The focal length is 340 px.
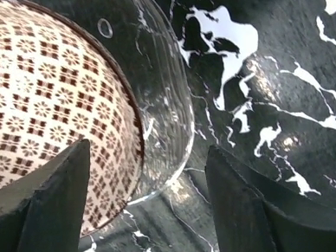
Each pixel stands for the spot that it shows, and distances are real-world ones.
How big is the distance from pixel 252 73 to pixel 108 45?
0.08 meters

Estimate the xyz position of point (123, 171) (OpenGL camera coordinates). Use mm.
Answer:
(-22, -22, -164)

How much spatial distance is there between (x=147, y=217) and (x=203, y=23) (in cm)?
13.4

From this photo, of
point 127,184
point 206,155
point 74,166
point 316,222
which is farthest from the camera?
point 206,155

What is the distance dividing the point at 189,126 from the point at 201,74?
33mm

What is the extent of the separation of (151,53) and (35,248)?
127mm

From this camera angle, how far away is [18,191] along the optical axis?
0.09 m

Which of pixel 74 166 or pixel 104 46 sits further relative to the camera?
pixel 104 46

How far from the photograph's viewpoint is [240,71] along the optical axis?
0.607 ft

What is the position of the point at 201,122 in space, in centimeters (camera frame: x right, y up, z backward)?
(1.9, 0.2, -20.0)

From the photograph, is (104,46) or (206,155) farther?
(206,155)

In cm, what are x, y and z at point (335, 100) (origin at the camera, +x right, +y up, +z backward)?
(9.1, 1.4, -18.8)

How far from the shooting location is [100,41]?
184 mm

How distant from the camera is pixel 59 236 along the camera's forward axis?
0.340ft

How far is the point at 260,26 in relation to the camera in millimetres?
174

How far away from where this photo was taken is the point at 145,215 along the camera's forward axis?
0.23 metres

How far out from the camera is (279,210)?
7.8cm

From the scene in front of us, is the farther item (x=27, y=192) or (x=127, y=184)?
(x=127, y=184)

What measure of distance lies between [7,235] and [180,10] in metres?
0.14

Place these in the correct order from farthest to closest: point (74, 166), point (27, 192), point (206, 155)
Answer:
point (206, 155) > point (74, 166) > point (27, 192)

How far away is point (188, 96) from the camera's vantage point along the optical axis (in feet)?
0.64

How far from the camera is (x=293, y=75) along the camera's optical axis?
18.4 cm

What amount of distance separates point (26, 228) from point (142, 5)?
13.2 centimetres
